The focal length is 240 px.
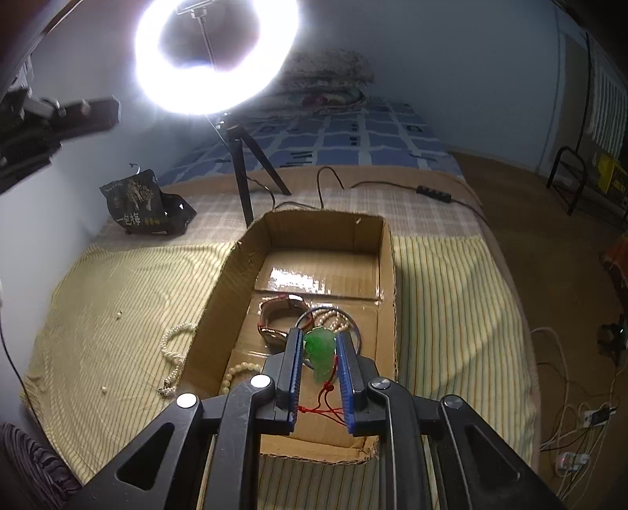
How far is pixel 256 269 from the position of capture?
31.1 cm

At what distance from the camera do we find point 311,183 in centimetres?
47.4

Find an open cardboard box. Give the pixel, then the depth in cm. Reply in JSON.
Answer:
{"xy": [387, 251], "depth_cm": 26.1}

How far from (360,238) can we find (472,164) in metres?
1.47

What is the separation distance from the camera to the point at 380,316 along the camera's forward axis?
24.6 cm

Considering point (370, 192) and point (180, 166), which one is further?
point (180, 166)

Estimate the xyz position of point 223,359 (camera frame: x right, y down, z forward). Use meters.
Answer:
(-0.100, 0.093, 0.234)

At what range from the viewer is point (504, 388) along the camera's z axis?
0.593 ft

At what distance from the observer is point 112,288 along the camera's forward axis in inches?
13.57

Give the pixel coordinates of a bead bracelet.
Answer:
[236,373]

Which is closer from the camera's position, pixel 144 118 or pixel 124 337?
pixel 124 337

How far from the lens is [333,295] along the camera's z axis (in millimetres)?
283

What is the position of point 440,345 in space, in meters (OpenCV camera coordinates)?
(0.134, 0.078, 0.229)

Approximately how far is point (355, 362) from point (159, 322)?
0.31m

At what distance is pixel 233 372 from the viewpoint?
0.744 ft

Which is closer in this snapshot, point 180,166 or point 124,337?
point 124,337

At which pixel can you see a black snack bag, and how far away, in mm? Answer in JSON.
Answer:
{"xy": [145, 204], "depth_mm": 379}

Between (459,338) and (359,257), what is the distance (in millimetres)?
164

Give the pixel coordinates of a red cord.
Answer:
(328,388)

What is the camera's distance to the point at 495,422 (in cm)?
16.1

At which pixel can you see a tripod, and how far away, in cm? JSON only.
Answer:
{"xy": [243, 169], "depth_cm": 36.7}

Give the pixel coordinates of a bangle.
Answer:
(353, 324)

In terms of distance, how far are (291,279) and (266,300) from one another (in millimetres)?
43
